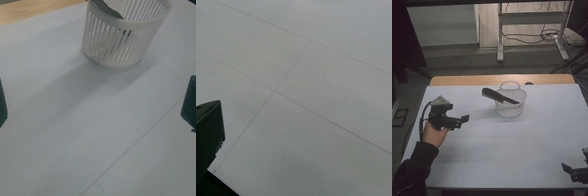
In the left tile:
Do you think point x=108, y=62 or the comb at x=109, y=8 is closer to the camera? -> the comb at x=109, y=8
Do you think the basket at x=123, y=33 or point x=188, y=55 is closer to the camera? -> the basket at x=123, y=33
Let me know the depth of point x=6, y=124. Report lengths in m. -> 0.206 meters
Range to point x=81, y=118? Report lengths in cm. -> 23.6 centimeters
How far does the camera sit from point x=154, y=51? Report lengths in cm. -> 36.0 centimeters
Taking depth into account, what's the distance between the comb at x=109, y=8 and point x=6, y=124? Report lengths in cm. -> 19.4 centimeters
